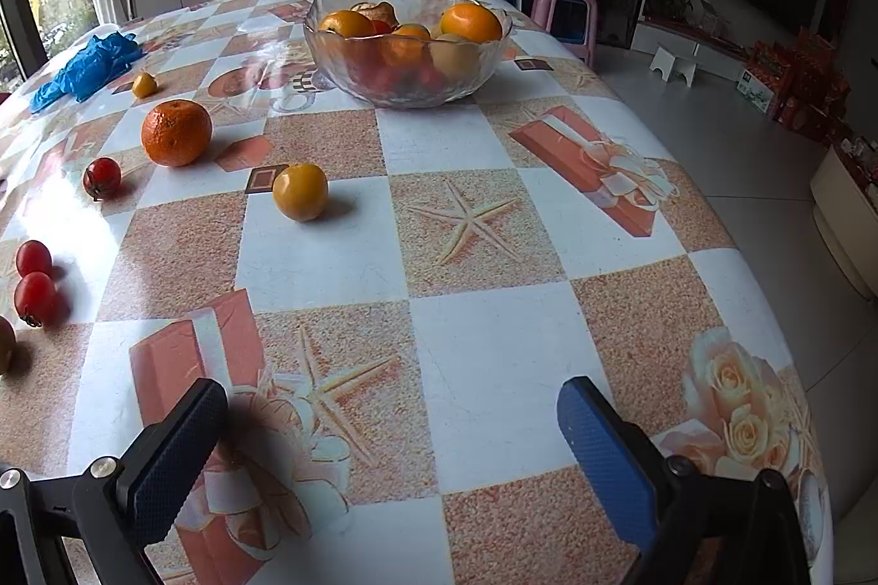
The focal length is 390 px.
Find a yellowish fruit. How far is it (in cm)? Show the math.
Location: (298, 188)
Edges: (300, 164), (300, 221)
Apparent size = 221 - 164 = 57 px
Physical size ≈ 2.2 cm
Distance from the camera = focal length × physical size / apparent size = 390 × 2.2 / 57 = 15.1 cm
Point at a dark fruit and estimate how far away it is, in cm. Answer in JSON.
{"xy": [100, 180], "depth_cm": 16.0}
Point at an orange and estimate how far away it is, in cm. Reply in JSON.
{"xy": [178, 128], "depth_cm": 16.4}
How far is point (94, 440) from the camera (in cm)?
9.8
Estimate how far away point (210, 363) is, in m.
0.119
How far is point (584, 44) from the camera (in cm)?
134.8
